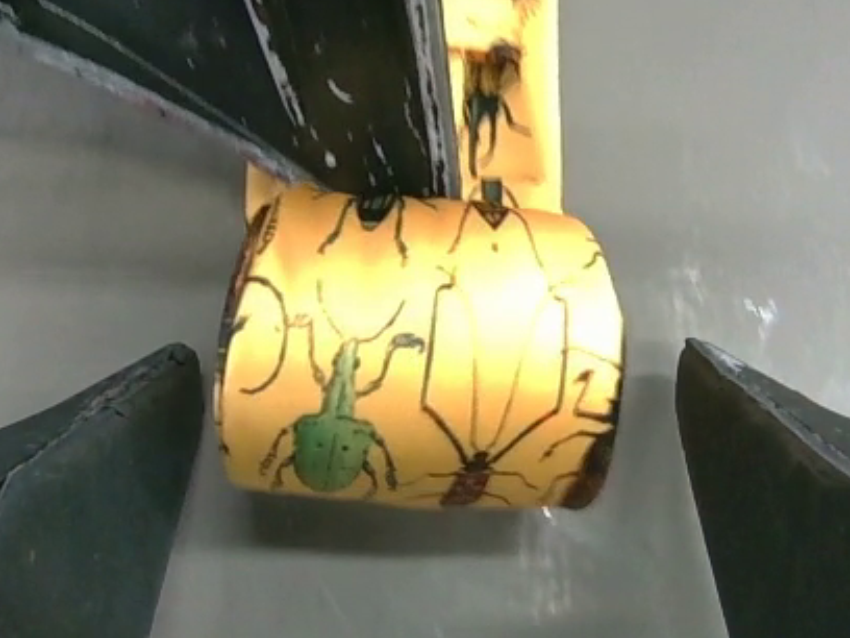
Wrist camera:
fingertips → the roll at x=419, y=372 (meters):
0.035
